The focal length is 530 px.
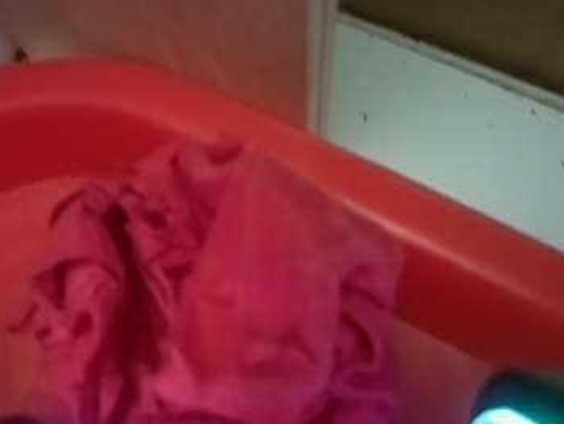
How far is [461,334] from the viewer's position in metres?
0.093

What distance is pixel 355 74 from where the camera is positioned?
0.123 meters

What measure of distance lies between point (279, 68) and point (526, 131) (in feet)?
0.207

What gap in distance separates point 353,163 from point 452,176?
3.2 cm

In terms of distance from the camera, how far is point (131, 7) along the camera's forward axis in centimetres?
9.0

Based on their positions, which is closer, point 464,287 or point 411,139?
point 464,287

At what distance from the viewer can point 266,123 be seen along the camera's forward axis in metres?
0.095

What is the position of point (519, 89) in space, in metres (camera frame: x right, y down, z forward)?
(0.053, -0.027, 0.120)

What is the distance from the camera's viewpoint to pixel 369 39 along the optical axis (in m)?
0.127

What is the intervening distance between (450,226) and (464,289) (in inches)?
0.42

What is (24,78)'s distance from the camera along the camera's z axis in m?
0.104

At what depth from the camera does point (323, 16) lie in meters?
0.073

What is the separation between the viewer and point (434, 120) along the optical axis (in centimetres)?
11.9

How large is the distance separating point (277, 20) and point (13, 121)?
0.060 m

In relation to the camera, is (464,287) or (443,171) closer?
(464,287)

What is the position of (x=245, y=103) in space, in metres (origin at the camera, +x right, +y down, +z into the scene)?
(-0.006, -0.019, 0.097)

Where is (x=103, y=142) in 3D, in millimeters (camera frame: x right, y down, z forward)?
(-35, -14, 105)

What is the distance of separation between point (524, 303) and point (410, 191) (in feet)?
0.085

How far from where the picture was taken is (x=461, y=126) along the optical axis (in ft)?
0.386

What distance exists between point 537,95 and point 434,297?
0.189 feet
